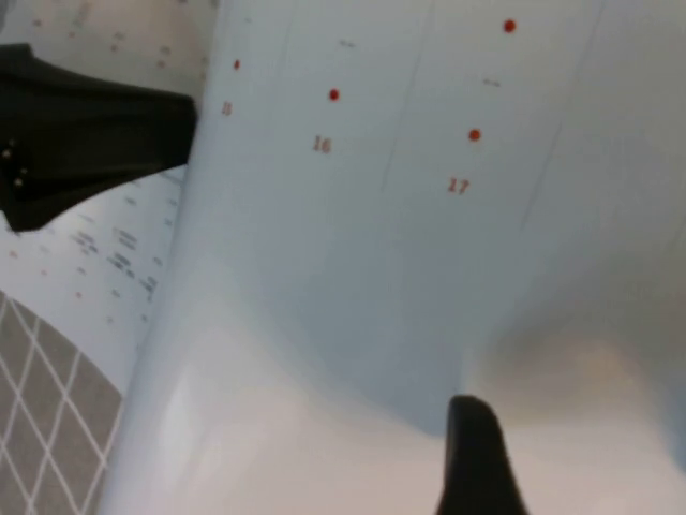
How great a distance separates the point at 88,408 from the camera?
0.312 metres

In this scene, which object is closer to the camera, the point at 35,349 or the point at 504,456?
the point at 504,456

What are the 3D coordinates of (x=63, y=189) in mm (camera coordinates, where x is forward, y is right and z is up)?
(215, -91, 27)

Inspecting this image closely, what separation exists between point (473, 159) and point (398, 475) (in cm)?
7.2

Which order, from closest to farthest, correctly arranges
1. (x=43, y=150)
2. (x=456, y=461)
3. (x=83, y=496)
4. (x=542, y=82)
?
(x=456, y=461) → (x=542, y=82) → (x=43, y=150) → (x=83, y=496)

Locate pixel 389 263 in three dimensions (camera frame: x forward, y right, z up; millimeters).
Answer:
(145, 11, 2)

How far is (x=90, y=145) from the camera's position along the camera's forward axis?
0.679 ft

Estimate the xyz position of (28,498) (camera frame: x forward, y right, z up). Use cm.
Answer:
(35.6, -17.0, -12.3)

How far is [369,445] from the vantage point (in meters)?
0.151

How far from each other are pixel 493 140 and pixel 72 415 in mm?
269

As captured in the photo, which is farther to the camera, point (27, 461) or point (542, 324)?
point (27, 461)

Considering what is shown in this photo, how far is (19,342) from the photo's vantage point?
1.202 ft

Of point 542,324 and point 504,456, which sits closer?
point 504,456

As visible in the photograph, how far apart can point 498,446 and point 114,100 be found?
0.164m

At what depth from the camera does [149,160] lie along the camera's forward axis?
211 mm

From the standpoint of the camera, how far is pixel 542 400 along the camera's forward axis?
13.6 cm

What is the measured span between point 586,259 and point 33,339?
1.031 ft

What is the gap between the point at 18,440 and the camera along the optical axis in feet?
1.197

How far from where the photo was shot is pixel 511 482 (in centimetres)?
8.9

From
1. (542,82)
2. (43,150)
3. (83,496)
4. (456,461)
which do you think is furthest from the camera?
(83,496)

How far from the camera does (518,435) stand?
137mm

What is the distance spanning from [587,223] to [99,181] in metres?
0.156
